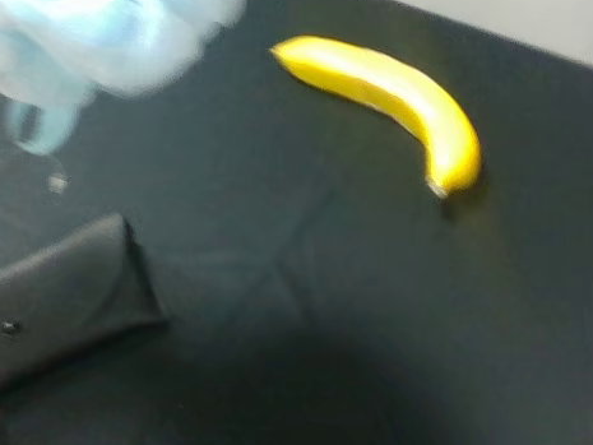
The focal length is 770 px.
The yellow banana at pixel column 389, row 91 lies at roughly 19.6 inches from the camera.
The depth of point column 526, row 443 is 15.7 inches.
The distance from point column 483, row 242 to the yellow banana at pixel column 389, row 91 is 4.5 inches.
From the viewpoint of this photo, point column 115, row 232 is 18.6 inches away.
